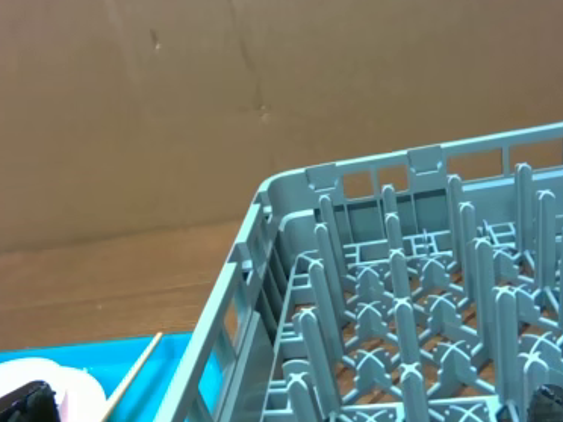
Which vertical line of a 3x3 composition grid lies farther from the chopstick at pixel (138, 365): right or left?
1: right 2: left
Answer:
1
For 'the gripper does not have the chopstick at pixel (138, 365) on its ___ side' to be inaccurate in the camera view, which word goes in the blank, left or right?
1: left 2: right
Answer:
1
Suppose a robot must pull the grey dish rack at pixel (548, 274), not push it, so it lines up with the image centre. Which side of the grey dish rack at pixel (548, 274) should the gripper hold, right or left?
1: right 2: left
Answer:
2
